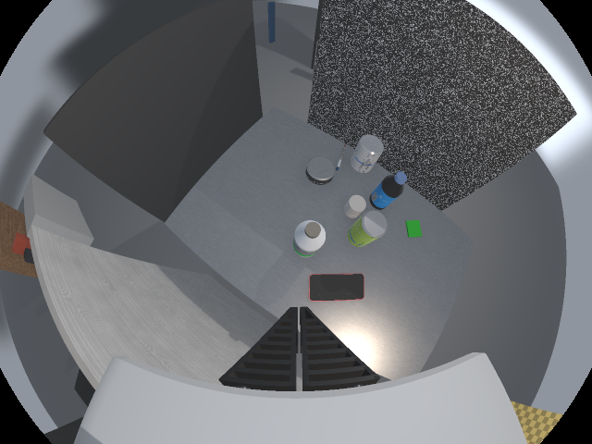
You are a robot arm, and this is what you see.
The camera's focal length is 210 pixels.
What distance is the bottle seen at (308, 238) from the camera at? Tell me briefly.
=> Maybe 403 mm.
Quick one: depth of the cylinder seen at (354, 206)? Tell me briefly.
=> 520 mm from the camera.
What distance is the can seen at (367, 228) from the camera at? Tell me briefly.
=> 430 mm.
